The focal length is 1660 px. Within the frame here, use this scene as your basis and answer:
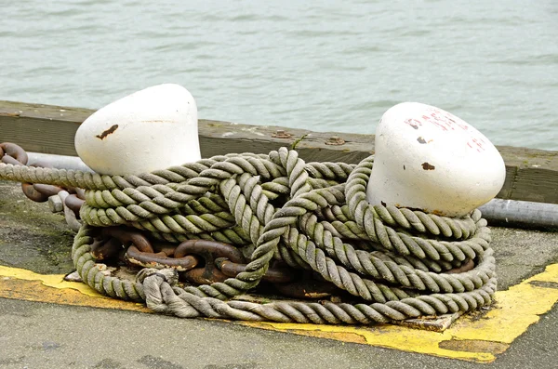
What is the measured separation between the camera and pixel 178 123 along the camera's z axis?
21.9 ft

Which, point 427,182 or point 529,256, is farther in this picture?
point 529,256

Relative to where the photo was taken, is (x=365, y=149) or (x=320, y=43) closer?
(x=365, y=149)

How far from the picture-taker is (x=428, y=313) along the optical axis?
5909mm

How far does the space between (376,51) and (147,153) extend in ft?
56.7

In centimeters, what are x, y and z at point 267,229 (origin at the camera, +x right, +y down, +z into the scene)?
(-4, 16, 604)

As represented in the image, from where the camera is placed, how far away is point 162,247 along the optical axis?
21.6 ft

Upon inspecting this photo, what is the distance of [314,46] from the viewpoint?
24.5 m

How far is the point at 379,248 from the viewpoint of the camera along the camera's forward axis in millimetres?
6112

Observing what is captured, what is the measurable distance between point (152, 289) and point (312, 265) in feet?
2.02

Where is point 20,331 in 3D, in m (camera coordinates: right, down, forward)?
(-0.88, 0.50, 5.69)

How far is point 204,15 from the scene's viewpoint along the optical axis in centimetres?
2760

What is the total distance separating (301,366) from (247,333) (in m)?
0.52

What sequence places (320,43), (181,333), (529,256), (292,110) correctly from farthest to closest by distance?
1. (320,43)
2. (292,110)
3. (529,256)
4. (181,333)

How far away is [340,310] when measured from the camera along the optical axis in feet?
19.4

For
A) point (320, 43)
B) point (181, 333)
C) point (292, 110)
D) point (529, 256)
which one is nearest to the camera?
point (181, 333)

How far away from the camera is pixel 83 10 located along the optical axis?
93.6 feet

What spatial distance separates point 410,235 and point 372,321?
36cm

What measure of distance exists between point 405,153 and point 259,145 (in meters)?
2.91

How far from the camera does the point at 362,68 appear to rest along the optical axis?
22.3m

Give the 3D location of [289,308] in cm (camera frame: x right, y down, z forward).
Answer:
(4, 44, 597)

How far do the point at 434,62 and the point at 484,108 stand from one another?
3360 mm

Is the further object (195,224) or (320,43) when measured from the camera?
(320,43)
